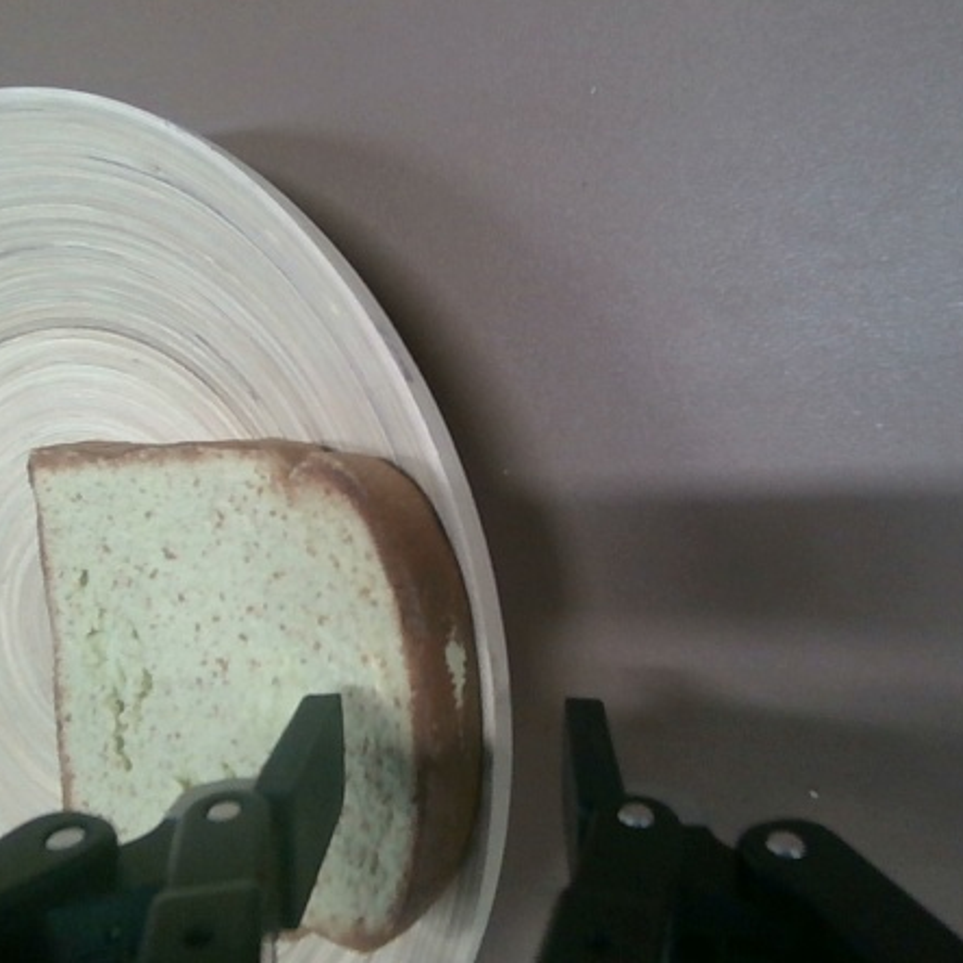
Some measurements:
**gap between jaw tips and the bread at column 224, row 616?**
~2.4 in

